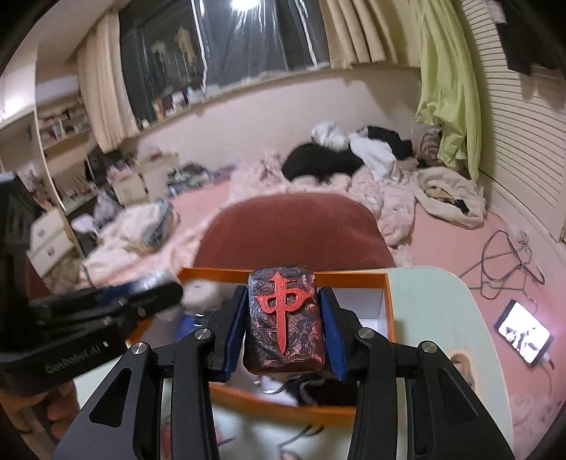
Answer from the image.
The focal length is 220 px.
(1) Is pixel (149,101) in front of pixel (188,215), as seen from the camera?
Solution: No
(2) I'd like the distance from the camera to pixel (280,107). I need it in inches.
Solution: 45.5 in
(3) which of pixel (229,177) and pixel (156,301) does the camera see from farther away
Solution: Pixel (229,177)
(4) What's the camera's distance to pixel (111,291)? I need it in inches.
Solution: 4.9 in
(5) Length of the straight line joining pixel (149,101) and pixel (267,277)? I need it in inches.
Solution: 80.6 in
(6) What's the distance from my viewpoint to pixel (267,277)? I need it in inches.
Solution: 4.2 in
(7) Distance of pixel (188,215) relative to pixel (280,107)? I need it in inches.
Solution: 32.8 in
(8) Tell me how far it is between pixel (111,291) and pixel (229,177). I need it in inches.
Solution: 51.9 in
